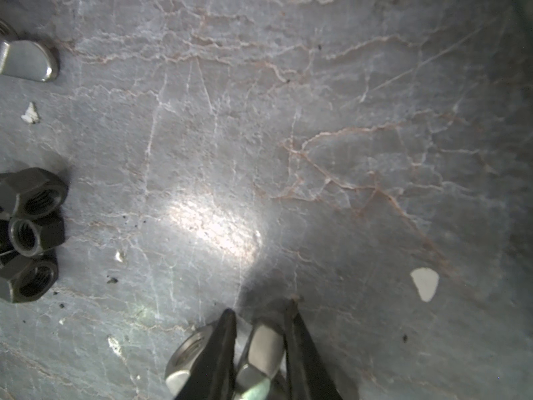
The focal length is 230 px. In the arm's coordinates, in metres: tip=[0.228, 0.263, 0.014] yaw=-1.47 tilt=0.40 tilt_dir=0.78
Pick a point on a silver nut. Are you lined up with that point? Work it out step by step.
Silver nut: at (180, 364)
Going straight down, the gripper lands at: (256, 323)
Gap right in the picture ≈ -0.029 m
Gap up in the picture ≈ -0.014 m
Picture right, in the arm's axes = (cos(yaw), sin(yaw)) = (cos(-1.47), sin(-1.47)) = (0.101, -0.995)
Picture up, in the arm's axes = (-sin(yaw), cos(yaw)) = (0.995, 0.101)
Move = gap right × picture right + gap up × picture up = -0.029 × (0.101, -0.995) + (-0.014) × (0.995, 0.101) = (-0.017, 0.027) m
New position = tip + move = (0.228, 0.263) + (-0.017, 0.027) = (0.211, 0.290) m
Length of the move = √((-0.017)² + 0.027²) = 0.032 m
Lined up (within 0.02 m)? 0.032 ≥ 0.02, so no
